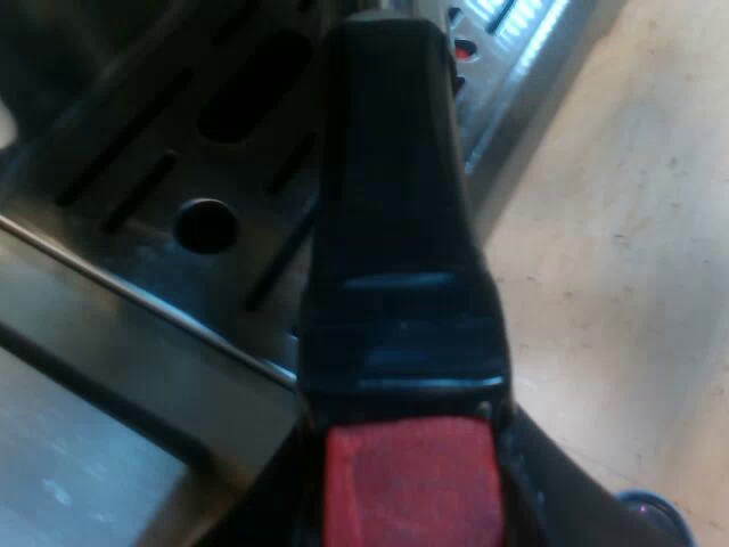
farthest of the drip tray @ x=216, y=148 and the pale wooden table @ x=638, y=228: The pale wooden table.
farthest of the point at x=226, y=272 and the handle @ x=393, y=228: The point at x=226, y=272.
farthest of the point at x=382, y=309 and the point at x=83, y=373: The point at x=83, y=373.
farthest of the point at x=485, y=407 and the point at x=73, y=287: The point at x=73, y=287.
